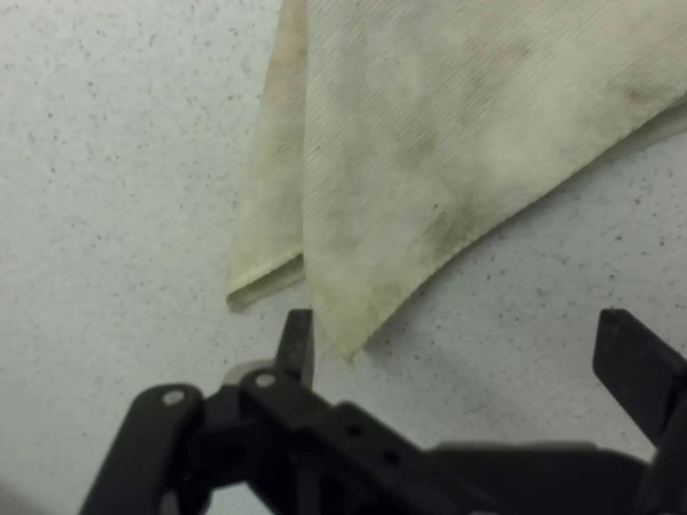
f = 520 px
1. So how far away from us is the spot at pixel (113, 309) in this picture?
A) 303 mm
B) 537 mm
A
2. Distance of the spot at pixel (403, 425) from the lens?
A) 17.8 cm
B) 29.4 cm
B
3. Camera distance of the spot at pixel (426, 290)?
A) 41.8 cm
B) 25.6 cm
B
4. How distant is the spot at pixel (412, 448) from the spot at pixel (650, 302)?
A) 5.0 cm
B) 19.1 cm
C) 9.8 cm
B
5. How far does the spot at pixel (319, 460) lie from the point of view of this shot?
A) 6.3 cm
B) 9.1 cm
B
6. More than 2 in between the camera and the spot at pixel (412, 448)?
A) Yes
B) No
A
